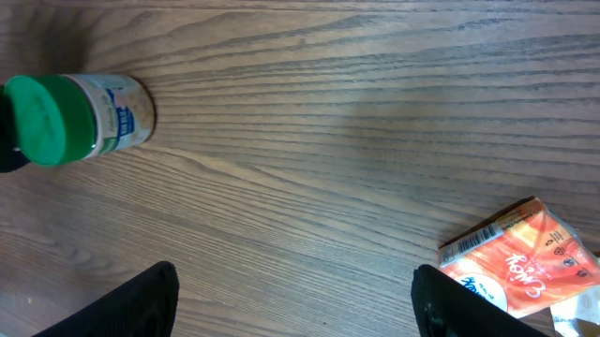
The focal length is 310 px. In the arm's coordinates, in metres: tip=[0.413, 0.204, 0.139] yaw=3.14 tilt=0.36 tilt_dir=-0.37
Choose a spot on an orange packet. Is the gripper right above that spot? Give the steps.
Orange packet: at (521, 262)
Spot straight below the gripper: (363, 160)
Gap right in the image ~ 0.101 m
Gap up in the image ~ -0.048 m
Image right, in the arm's axes = (cos(yaw), sin(yaw)) = (cos(3.14), sin(3.14)) = (-1.000, 0.002)
Image up, in the arm's axes = (-sin(yaw), cos(yaw)) = (-0.002, -1.000)
Move = gap right * image right + gap up * image up = 0.101 * (-1.000, 0.002) + (-0.048) * (-0.002, -1.000) = (-0.101, 0.048) m
Target = tip + move = (0.413, 0.204) + (-0.101, 0.048) = (0.312, 0.252) m
Length of the move = sqrt((-0.101)**2 + 0.048**2) = 0.112 m
Lined up (within 0.02 m)? 0.112 >= 0.02, so no
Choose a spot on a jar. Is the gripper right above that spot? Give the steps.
Jar: at (84, 113)
Spot straight below the gripper: (363, 160)
Gap right in the image ~ -0.202 m
Gap up in the image ~ 0.032 m
Image right, in the arm's axes = (cos(yaw), sin(yaw)) = (cos(3.14), sin(3.14)) = (-1.000, 0.002)
Image up, in the arm's axes = (-sin(yaw), cos(yaw)) = (-0.002, -1.000)
Move = gap right * image right + gap up * image up = -0.202 * (-1.000, 0.002) + 0.032 * (-0.002, -1.000) = (0.202, -0.032) m
Target = tip + move = (0.413, 0.204) + (0.202, -0.032) = (0.615, 0.172) m
Length of the move = sqrt(0.202**2 + (-0.032)**2) = 0.205 m
Lined up (within 0.02 m)? 0.205 >= 0.02, so no
